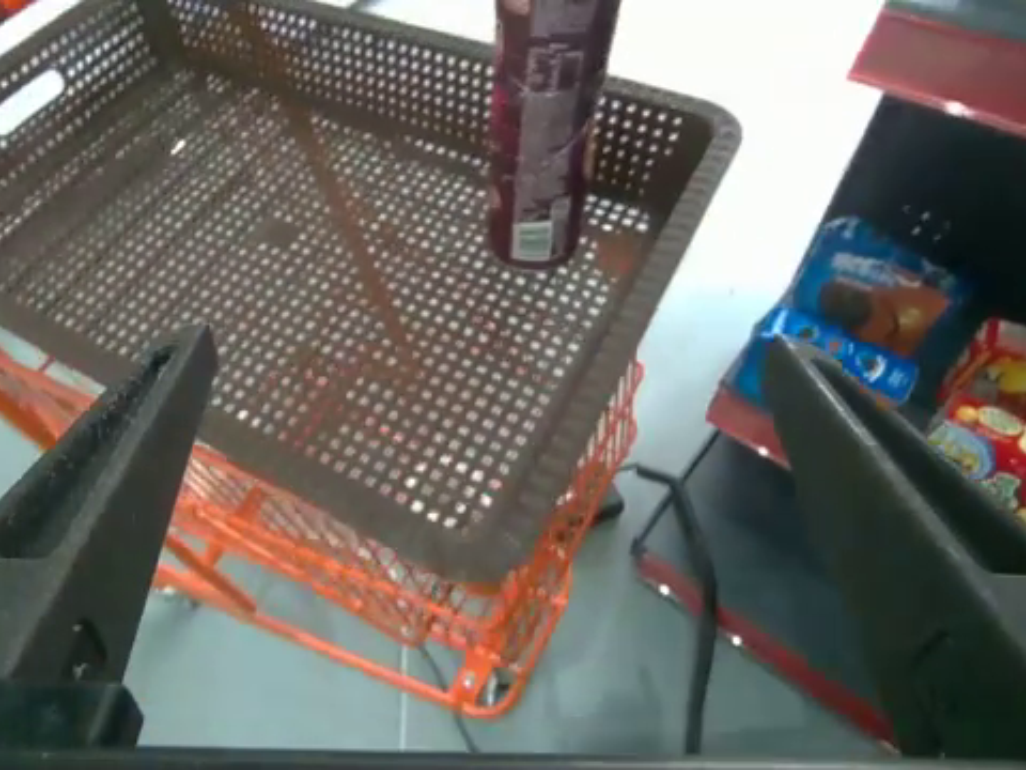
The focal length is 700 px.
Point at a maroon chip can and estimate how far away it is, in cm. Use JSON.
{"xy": [552, 52], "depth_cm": 34.2}
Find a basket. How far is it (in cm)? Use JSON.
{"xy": [253, 135], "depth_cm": 59.1}
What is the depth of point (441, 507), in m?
0.403
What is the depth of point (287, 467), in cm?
34.7
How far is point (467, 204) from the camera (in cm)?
53.0
